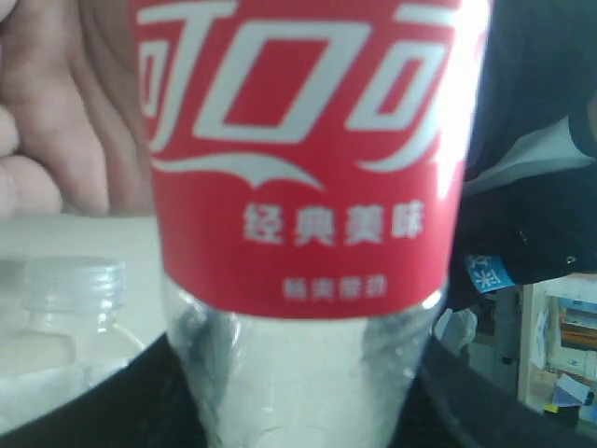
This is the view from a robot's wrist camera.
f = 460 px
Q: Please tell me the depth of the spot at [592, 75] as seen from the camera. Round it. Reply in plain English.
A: From the viewpoint of this photo, the spot at [592, 75] is 54 cm away.
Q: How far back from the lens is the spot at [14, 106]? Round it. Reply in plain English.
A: The spot at [14, 106] sits 14 cm from the camera.
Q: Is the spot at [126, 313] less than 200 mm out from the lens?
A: no
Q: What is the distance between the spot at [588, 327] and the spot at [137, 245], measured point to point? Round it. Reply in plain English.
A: The spot at [588, 327] and the spot at [137, 245] sit about 202 cm from each other.
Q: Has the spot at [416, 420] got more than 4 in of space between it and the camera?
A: no
